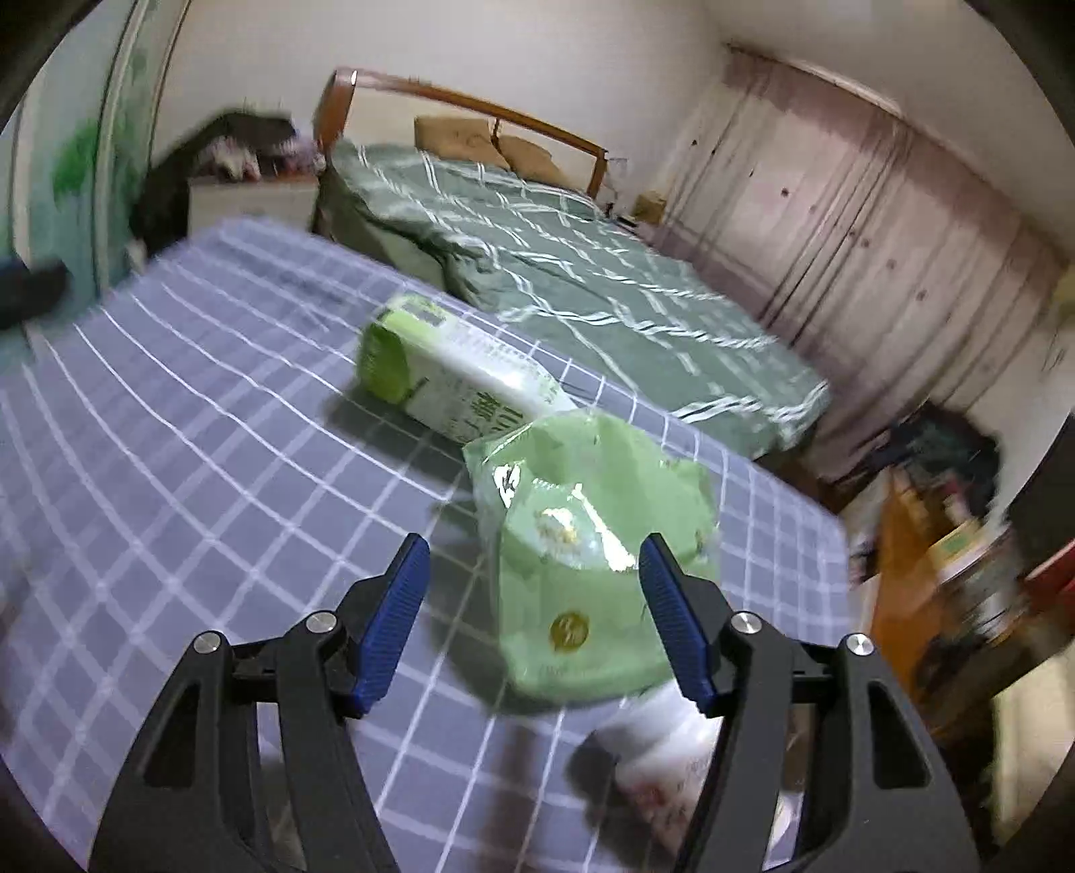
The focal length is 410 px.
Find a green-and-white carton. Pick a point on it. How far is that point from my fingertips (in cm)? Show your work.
Where the fingertips would meet: at (536, 552), depth: about 12.9 cm
Green-and-white carton: at (449, 377), depth: about 20.3 cm
Ahead = object depth - fingertip depth = 20.3 - 12.9 = 7.4 cm
Right of the fingertips: about -4.3 cm
Down from the fingertips: about -6.7 cm
Straight-line distance = sqrt(ahead^2 + right^2 + down^2) = sqrt(7.4^2 + (-4.3)^2 + (-6.7)^2) = 10.9 cm
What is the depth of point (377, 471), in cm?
19.5
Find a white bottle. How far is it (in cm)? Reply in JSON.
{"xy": [661, 747], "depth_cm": 10.9}
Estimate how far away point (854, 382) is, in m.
2.039
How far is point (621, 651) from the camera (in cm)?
15.3
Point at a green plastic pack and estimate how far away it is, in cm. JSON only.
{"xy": [592, 550], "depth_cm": 15.9}
